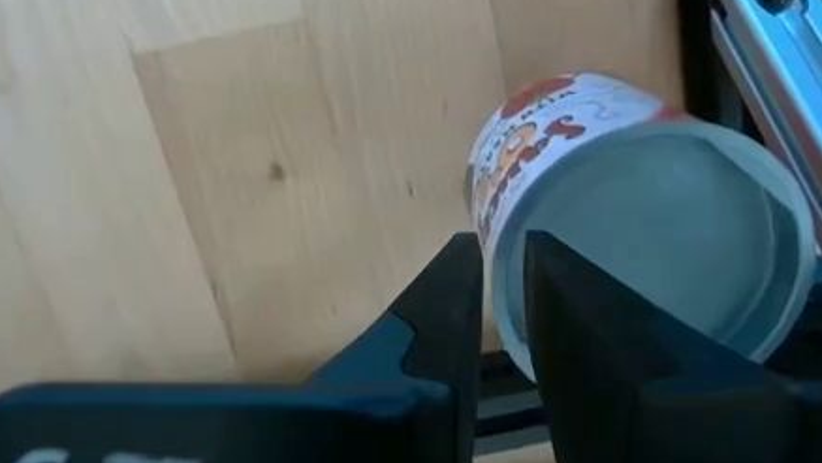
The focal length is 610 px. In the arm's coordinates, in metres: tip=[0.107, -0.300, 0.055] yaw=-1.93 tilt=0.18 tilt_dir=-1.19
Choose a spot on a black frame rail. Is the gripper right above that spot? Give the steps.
Black frame rail: pixel (698, 15)
Spot straight below the gripper: (445, 171)
Error right in the picture ≈ 0.067 m
Error up in the picture ≈ 0.042 m
Picture right, in the arm's axes = (cos(yaw), sin(yaw)) = (cos(-1.93), sin(-1.93)) = (-0.352, -0.936)
Picture up, in the arm's axes = (-sin(yaw), cos(yaw)) = (0.936, -0.352)
Move = error right × picture right + error up × picture up = 0.067 × (-0.352, -0.936) + 0.042 × (0.936, -0.352) = (0.016, -0.077) m
Target = tip + move = (0.107, -0.300) + (0.016, -0.077) = (0.123, -0.377) m
Length of the move = √(0.016² + (-0.077)²) = 0.079 m
Lined up (within 0.02 m)? 0.079 ≥ 0.02, so no
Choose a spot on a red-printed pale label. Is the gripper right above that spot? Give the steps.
Red-printed pale label: pixel (535, 147)
Spot straight below the gripper: (445, 171)
Error right in the picture ≈ 0.012 m
Error up in the picture ≈ 0.016 m
Picture right, in the arm's axes = (cos(yaw), sin(yaw)) = (cos(-1.93), sin(-1.93)) = (-0.352, -0.936)
Picture up, in the arm's axes = (-sin(yaw), cos(yaw)) = (0.936, -0.352)
Move = error right × picture right + error up × picture up = 0.012 × (-0.352, -0.936) + 0.016 × (0.936, -0.352) = (0.011, -0.017) m
Target = tip + move = (0.107, -0.300) + (0.011, -0.017) = (0.118, -0.317) m
Length of the move = √(0.011² + (-0.017)²) = 0.02025 m
Lined up (within 0.02 m)? 0.02025 ≥ 0.02, so no
